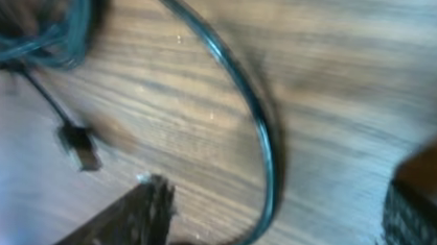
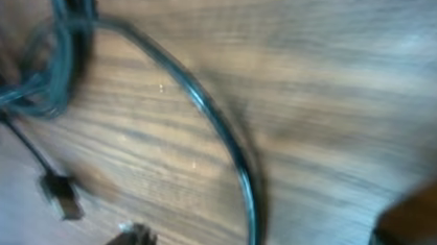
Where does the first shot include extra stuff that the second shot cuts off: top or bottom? bottom
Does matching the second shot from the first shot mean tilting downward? no
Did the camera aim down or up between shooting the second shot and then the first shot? down
